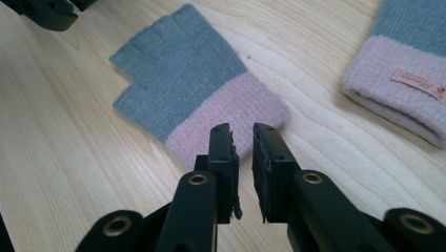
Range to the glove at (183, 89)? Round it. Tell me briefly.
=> It's 18 centimeters away.
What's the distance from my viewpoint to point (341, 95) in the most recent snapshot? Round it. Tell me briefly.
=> Estimated at 17 centimeters.
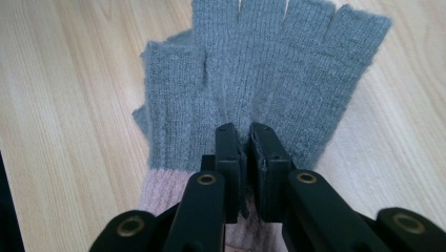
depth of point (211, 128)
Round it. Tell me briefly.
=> About 11 centimeters.
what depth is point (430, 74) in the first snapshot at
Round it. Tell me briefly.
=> I'd estimate 15 centimeters.
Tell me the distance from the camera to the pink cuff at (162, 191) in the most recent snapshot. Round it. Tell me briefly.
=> It's roughly 11 centimeters from the lens.
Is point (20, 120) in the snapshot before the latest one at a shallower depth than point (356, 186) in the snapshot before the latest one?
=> no
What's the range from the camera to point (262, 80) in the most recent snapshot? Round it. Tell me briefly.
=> It's 11 centimeters away.
